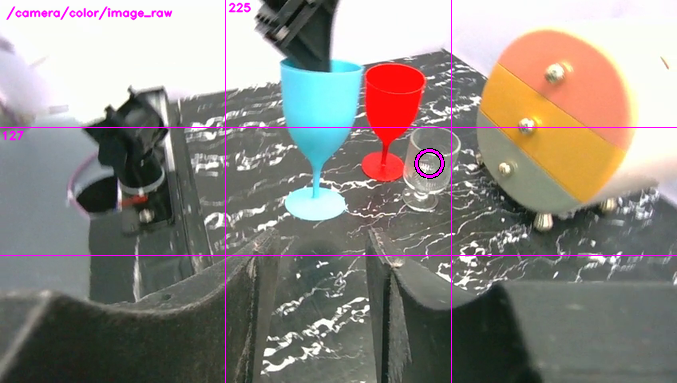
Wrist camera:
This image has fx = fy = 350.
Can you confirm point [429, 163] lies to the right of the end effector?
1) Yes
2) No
1
